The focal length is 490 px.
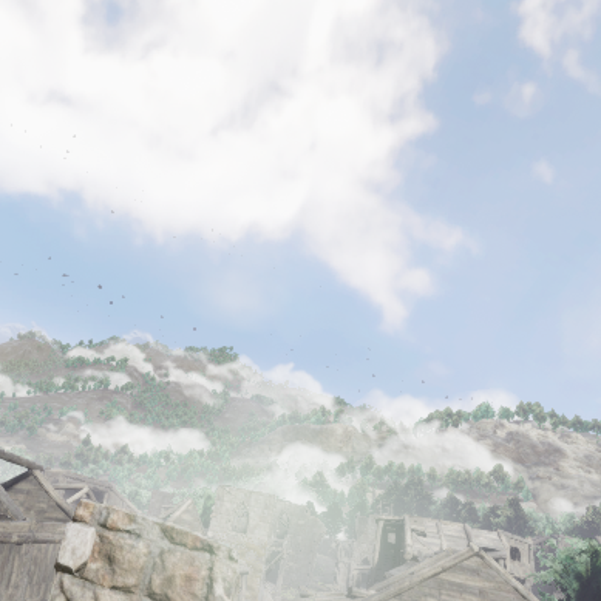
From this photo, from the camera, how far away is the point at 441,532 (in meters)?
38.2

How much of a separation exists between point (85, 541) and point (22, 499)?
85.7ft

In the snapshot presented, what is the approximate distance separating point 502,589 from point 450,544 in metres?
19.3

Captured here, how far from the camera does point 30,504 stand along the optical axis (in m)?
23.7

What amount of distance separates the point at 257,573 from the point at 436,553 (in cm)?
2214

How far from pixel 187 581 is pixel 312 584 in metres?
75.0

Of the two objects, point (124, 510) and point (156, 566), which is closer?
point (156, 566)

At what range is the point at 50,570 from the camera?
1928 cm

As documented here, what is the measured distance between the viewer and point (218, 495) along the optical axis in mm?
48749

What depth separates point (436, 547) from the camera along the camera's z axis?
3586 cm

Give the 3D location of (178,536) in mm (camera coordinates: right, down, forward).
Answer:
(-880, 1715, 3282)

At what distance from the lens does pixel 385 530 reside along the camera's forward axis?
4459cm

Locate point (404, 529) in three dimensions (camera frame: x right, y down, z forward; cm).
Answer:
(799, 1867, 3866)

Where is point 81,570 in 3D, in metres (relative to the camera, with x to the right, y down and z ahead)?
(-1.57, 1.96, 3.20)

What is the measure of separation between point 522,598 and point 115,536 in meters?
20.7

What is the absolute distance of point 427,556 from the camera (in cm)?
2943

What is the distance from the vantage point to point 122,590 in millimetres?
3136

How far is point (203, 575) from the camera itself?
3.16 m

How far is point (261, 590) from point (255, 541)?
4966mm
